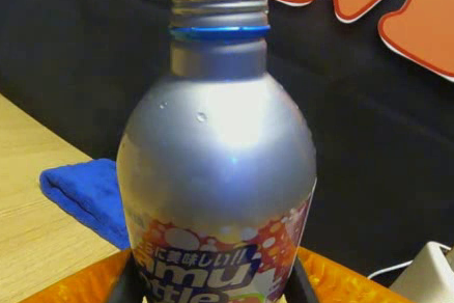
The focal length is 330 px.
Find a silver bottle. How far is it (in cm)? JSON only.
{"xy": [215, 159], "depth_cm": 8.2}
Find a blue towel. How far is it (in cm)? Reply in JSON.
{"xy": [77, 185], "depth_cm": 39.8}
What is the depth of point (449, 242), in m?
0.38
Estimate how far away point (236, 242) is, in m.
0.09
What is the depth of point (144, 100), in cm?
9.8
